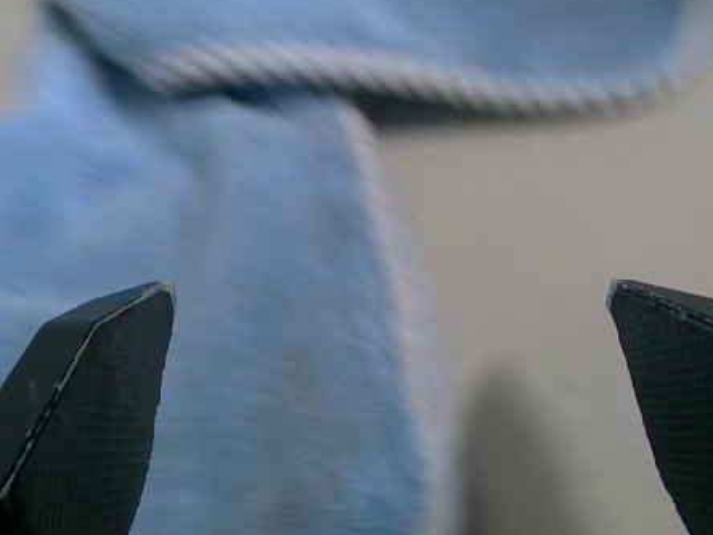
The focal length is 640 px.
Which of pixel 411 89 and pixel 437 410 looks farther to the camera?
pixel 411 89

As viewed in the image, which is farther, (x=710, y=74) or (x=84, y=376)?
(x=710, y=74)

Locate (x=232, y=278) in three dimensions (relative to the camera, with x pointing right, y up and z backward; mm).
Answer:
(-28, -2, -144)

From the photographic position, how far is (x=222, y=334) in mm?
135

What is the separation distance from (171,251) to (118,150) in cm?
4.6

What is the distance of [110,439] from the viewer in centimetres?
7.6

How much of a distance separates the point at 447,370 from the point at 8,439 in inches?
3.40

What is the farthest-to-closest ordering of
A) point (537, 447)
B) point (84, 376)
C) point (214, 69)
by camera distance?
1. point (214, 69)
2. point (537, 447)
3. point (84, 376)

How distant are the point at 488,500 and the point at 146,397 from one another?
0.062m

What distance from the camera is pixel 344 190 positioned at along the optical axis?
155 mm

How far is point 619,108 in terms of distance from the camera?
0.559 feet

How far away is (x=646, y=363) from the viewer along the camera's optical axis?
92 mm

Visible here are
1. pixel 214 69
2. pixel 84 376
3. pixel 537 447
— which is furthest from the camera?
pixel 214 69

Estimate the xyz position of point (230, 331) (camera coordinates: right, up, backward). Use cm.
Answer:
(-2.7, -1.4, -13.5)

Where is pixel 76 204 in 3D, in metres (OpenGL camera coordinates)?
(-0.075, 0.017, -0.167)

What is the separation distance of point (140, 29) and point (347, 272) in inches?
3.90

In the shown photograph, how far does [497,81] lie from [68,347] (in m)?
0.142

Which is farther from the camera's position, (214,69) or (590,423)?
(214,69)

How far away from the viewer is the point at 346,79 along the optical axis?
0.570 feet

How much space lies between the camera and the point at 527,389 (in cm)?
12.5

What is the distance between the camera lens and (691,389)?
8.1 centimetres

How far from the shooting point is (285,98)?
17.4 centimetres

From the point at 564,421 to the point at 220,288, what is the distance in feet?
0.251
